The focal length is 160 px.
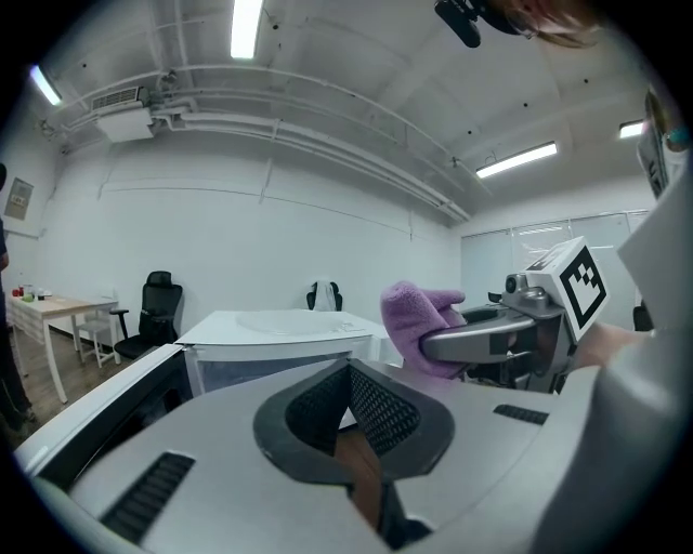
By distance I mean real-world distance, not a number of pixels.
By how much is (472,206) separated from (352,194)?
2.741 meters

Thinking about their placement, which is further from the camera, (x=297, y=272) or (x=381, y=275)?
(x=381, y=275)

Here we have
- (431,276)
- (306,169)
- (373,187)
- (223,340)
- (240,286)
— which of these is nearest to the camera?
(223,340)

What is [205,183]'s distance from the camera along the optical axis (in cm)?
147.3

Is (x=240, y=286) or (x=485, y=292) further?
(x=485, y=292)

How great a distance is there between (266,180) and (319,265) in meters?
1.341

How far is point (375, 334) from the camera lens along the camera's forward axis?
0.349 meters

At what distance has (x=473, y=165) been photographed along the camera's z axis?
2.299 m

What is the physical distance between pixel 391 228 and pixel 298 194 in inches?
61.63

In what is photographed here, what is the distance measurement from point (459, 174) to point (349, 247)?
9.550 ft

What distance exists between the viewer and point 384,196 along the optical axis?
103.66 inches

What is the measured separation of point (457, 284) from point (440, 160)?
8.555 feet

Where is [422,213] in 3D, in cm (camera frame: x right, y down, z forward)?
(154.8, -132.1, 302.7)

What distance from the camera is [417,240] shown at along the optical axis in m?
2.875

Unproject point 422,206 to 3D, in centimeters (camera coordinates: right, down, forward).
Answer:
(157.6, -150.2, 305.1)

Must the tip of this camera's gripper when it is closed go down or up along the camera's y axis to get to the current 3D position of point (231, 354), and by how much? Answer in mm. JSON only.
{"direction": "down", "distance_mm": 67}

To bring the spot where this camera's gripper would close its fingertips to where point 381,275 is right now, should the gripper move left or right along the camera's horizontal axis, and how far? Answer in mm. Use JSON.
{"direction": "right", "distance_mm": 533}

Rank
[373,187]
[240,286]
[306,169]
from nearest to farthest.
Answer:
[240,286] → [306,169] → [373,187]

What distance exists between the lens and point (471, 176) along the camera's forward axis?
8.657 feet

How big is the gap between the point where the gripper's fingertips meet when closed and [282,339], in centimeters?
20.9

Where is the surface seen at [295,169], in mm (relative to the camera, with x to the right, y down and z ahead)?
(-723, -1531, 1985)

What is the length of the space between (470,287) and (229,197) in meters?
4.380

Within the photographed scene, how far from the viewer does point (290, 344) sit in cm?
26.1

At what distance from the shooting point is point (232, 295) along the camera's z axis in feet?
5.458

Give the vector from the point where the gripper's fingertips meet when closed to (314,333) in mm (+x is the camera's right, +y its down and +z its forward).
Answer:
(-74, 61, 214)

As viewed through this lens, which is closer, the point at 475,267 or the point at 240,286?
the point at 240,286

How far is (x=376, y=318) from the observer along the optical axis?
7.990ft
